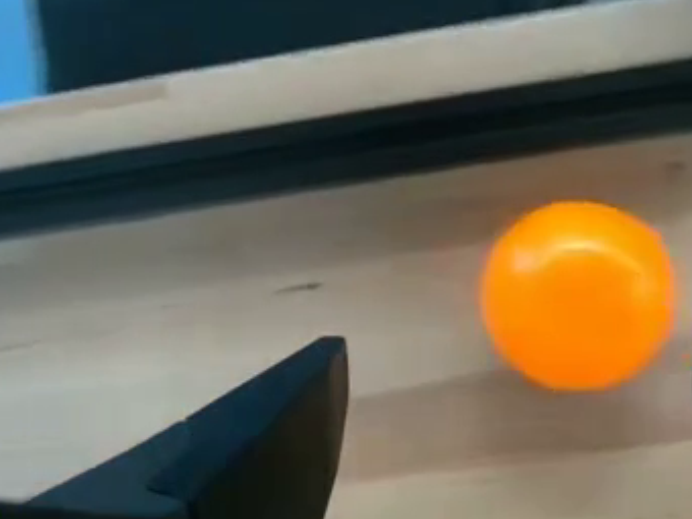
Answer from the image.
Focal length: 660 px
I'm trying to figure out if point (35,224) or the ball near (579,296) is closer to the camera. Which? Use a full sentence. Between point (35,224) and the ball near (579,296), the one that comes first in depth is the ball near (579,296).
From where the camera stands, is point (196,428) or point (426,224) closer? Use a full sentence. Of point (196,428) and point (426,224), nearest the camera position is point (196,428).
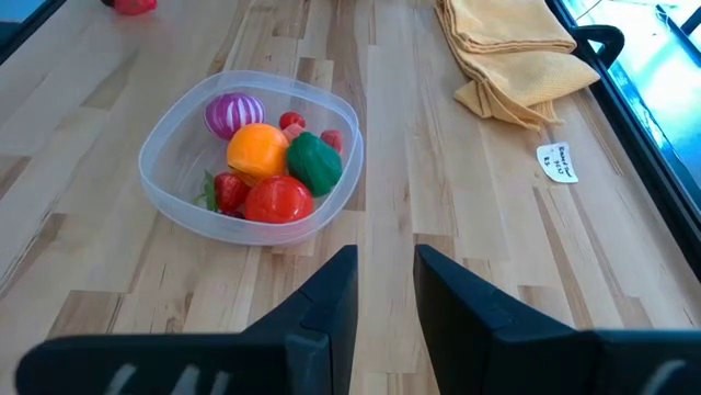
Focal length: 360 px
I'm trying to figure out if point (590,372) or point (547,305) is closer to the camera. Which? Use a full sentence. Between point (590,372) and point (547,305), the one that comes first in depth is point (590,372).
From where the camera stands, is point (675,126) or point (583,206) closer? Use a full sentence. Of point (675,126) and point (583,206), nearest the camera position is point (583,206).
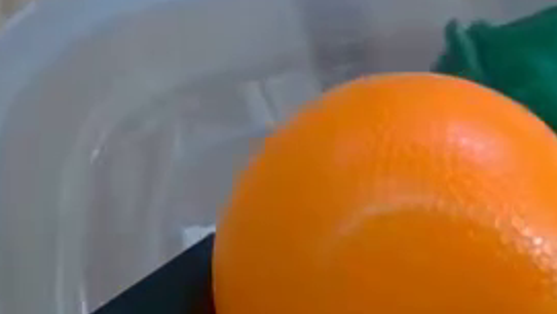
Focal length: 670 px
I'm trying to figure out if point (311,140) or point (72,169) is closer to the camera. Which? Use a full sentence. Between point (311,140) and point (72,169), the one that comes first in depth is point (311,140).
From where the camera stands, is point (323,239) or point (218,193) closer? Use a full sentence. Of point (323,239) and point (218,193), nearest the camera position is point (323,239).
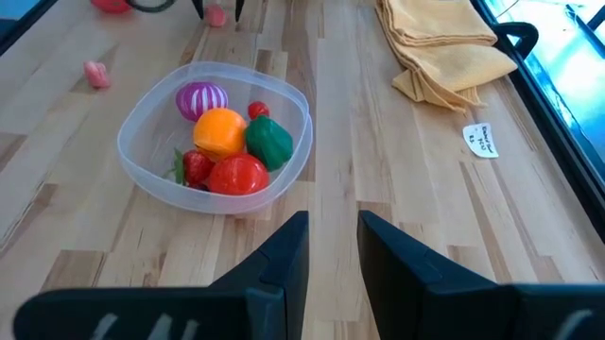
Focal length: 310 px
I'm trying to figure out if point (207,69) or the red tomato-like toy near (237,175) is closer to the camera. Which? Use a full sentence. Between point (207,69) and the red tomato-like toy near (237,175), the one that comes first in depth is the red tomato-like toy near (237,175).
From where the camera stands, is point (95,247) or the folded tan cloth near (444,42) closer? Use a full sentence. Of point (95,247) and the folded tan cloth near (444,42), nearest the camera position is point (95,247).
